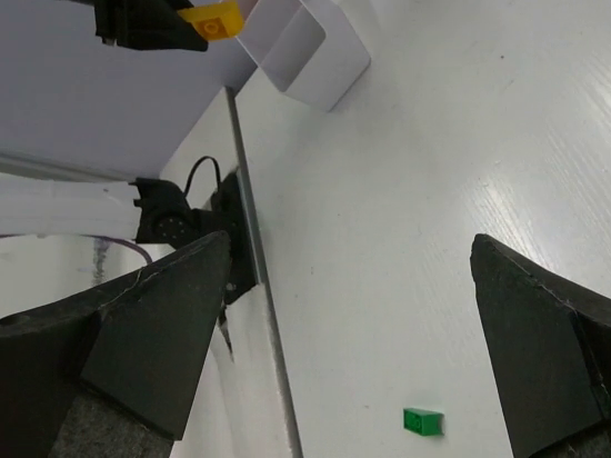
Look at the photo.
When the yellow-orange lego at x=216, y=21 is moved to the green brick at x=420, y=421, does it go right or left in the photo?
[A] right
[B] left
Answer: A
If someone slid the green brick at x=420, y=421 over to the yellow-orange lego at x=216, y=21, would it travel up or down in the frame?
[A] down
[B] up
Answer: B
